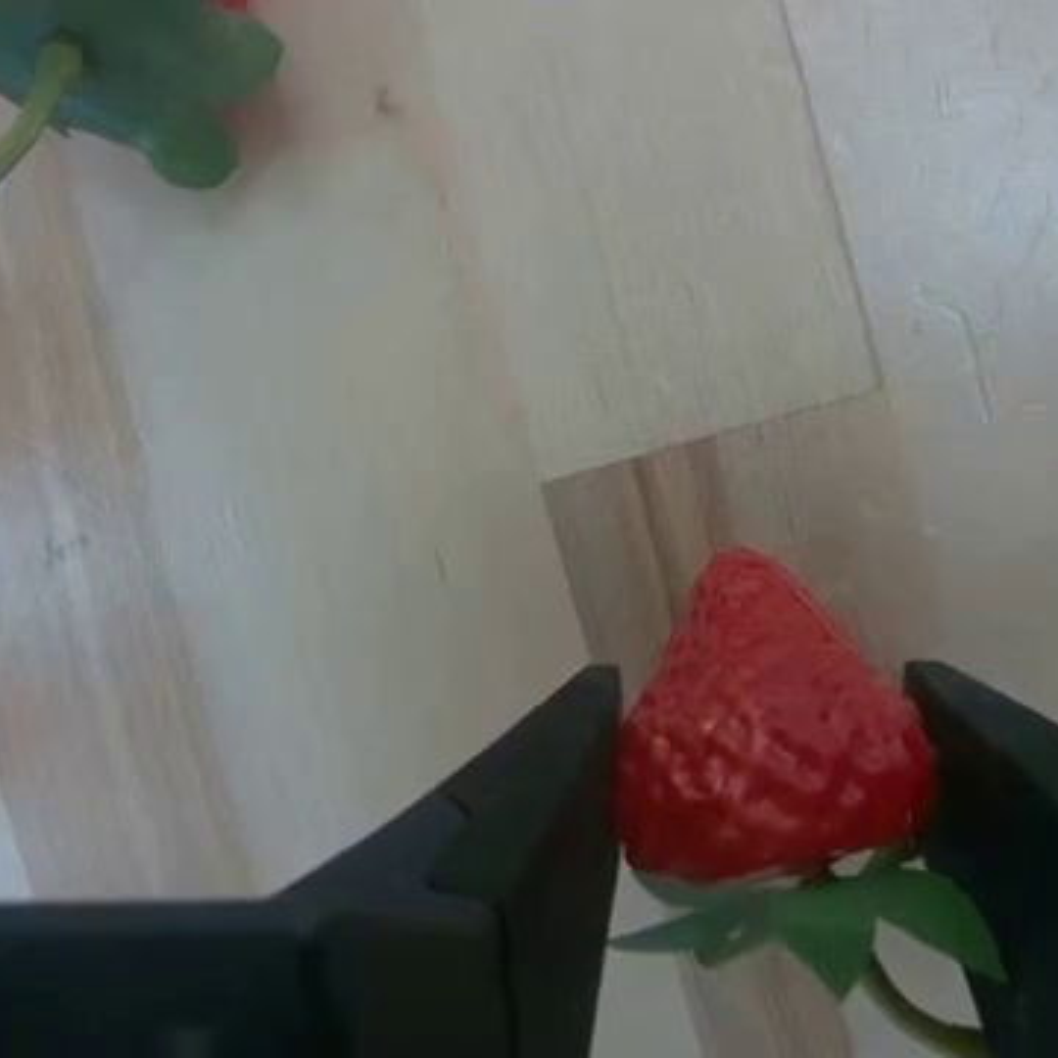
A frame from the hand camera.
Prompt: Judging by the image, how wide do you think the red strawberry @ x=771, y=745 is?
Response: Looks like 2.8 centimeters.

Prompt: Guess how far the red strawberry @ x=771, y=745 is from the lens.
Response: 8.7 centimeters.

